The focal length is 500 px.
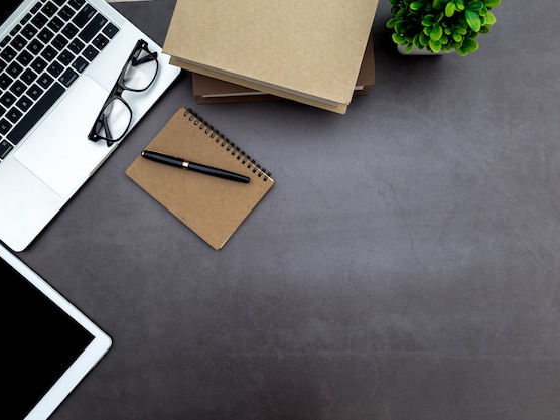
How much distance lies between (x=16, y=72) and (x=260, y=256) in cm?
50

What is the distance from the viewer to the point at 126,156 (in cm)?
85

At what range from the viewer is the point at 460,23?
2.31 feet

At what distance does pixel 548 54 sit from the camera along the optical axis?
864 millimetres

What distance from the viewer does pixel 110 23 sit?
839 mm

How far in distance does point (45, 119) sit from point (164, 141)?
195mm

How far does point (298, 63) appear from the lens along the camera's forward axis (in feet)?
2.50

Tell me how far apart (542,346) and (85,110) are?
0.87 meters

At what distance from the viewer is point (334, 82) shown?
764 millimetres

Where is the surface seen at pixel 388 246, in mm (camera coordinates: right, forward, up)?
(185, 849, -62)

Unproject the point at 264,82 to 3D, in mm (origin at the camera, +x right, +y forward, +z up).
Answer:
(-24, 767, 197)

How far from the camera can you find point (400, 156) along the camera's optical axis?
86 cm

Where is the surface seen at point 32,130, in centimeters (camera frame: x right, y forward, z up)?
(-41, 82, 13)

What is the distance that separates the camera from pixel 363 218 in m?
0.85

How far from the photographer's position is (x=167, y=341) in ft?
2.77

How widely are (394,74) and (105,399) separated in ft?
2.42

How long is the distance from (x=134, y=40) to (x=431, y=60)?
0.51 m

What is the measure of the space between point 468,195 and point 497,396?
13.5 inches
